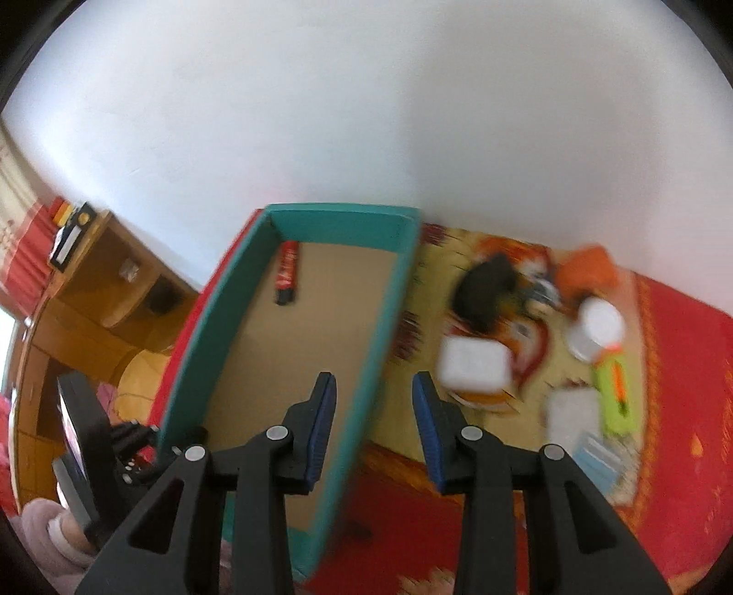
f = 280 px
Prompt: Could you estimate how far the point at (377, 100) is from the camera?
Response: 188mm

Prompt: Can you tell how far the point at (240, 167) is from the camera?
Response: 305mm

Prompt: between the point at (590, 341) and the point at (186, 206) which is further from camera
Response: the point at (186, 206)

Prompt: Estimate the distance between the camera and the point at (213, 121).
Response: 239mm

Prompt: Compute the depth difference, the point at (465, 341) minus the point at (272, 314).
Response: -72mm

